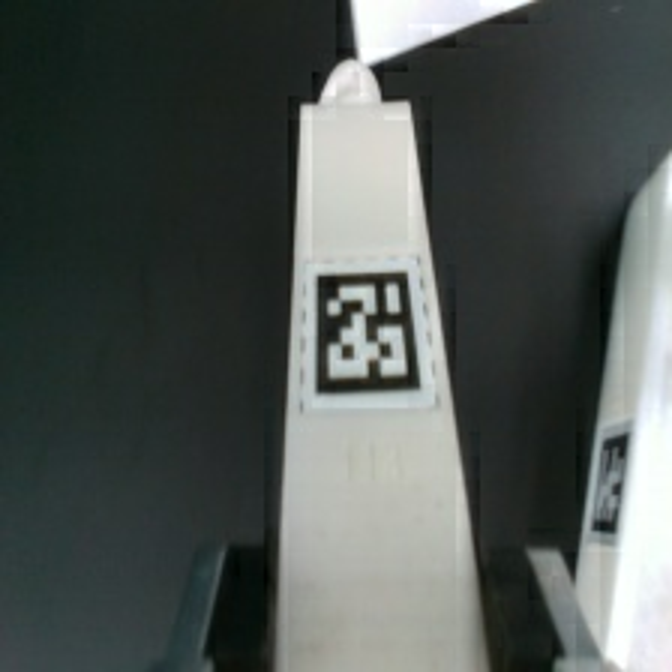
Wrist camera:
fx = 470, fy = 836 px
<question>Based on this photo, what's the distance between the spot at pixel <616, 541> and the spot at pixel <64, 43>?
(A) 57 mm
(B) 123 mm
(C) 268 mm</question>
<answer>C</answer>
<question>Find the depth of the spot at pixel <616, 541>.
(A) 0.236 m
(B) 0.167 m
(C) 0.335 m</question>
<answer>B</answer>
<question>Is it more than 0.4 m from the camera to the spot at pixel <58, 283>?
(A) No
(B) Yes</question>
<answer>A</answer>
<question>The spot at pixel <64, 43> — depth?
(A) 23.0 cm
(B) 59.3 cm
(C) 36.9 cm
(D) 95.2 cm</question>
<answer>A</answer>
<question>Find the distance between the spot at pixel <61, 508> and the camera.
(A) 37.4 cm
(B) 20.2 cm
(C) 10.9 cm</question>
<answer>B</answer>
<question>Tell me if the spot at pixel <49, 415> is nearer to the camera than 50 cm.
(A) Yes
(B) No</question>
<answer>A</answer>
